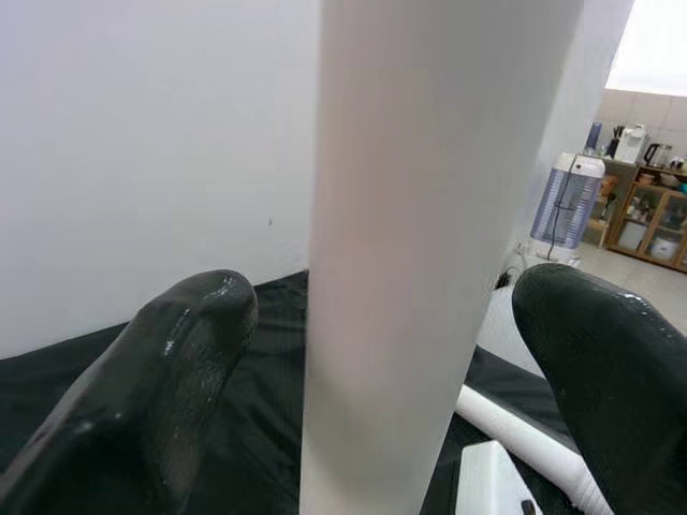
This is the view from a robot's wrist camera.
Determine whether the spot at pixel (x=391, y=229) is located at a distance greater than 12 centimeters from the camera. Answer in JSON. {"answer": false}
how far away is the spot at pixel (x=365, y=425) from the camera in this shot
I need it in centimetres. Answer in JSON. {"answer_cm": 9}
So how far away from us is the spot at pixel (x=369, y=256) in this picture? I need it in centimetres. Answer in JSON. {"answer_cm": 7}
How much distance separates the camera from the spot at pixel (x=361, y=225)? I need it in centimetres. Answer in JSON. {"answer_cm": 7}
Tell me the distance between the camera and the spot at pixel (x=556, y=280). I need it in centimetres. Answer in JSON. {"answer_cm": 9}
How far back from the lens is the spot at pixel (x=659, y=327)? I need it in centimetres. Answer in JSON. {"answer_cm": 6}
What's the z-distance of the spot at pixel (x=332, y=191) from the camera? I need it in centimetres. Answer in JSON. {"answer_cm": 7}
